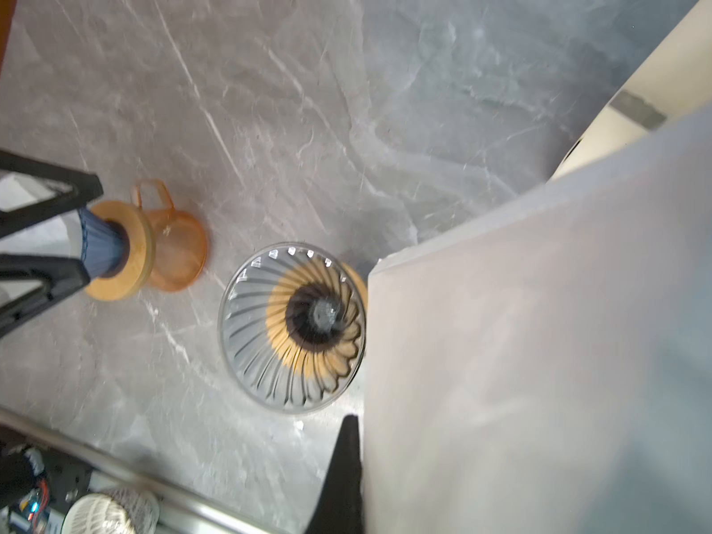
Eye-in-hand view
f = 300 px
please estimate depth for the spot at pixel (67,82)
I need it in m. Return JSON. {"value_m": 0.486}
camera distance: the spot at pixel (572,134) less than the spot at pixel (347,502)? Return JSON. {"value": false}
So how far away from us is the spot at pixel (167,446) in this picture? I need it in m. Return JSON. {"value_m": 0.423}
Let me know whether the spot at pixel (58,328) is farther from the camera than 1m. Return JSON. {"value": false}
Work out how far the spot at pixel (232,422) is from the camera's viewpoint. I need it in m. Return JSON. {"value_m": 0.402}
Could you estimate how far the spot at pixel (349,128) is from the camera? I need it in m. Return JSON. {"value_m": 0.378}
How far are the spot at pixel (58,328) and the spot at pixel (349,128) from each other? I need it in m. Return JSON. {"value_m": 0.514}
